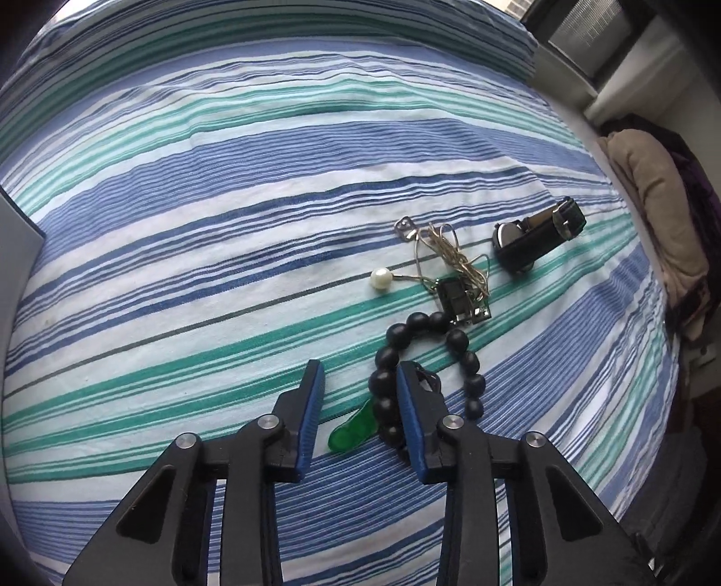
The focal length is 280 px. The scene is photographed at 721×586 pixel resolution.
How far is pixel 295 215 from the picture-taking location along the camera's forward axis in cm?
14.9

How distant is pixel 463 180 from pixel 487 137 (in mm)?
95

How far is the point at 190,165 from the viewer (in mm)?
143

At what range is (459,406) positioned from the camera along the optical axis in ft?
0.45

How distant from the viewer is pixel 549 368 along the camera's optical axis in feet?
0.53

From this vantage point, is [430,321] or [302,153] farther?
[302,153]

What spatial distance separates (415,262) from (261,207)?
9.4cm

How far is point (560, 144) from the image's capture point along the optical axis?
0.31m

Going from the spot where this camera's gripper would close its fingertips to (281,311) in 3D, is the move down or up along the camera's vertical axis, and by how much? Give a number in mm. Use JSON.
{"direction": "up", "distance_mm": 28}

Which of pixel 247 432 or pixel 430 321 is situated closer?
pixel 247 432

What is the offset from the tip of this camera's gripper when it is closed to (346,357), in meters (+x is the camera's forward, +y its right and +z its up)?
(0.002, -0.005, 0.006)

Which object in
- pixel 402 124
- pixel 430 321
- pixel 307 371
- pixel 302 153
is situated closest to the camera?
pixel 307 371

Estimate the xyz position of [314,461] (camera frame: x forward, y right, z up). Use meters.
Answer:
(0.113, -0.020, -0.076)

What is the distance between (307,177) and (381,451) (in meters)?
0.16

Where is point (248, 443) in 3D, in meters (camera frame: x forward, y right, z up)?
(0.066, -0.031, -0.041)

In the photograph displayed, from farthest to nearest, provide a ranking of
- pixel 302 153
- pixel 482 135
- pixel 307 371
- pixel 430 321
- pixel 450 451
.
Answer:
pixel 482 135
pixel 302 153
pixel 430 321
pixel 307 371
pixel 450 451

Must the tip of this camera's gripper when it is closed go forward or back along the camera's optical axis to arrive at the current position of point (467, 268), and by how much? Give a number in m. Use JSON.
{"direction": "forward", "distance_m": 0.028}

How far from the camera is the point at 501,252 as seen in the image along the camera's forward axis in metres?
0.17

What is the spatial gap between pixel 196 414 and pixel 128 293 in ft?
0.24

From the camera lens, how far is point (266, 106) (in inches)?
6.79

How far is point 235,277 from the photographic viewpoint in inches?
5.14

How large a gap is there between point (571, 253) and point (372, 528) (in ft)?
0.89

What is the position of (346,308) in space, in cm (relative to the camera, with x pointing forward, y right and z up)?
(14.0, -0.6, -0.5)

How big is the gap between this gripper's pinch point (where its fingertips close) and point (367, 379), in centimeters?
0.7

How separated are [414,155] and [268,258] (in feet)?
0.45

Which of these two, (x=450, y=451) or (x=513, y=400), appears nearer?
(x=450, y=451)

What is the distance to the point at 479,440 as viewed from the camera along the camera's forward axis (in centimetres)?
6.7
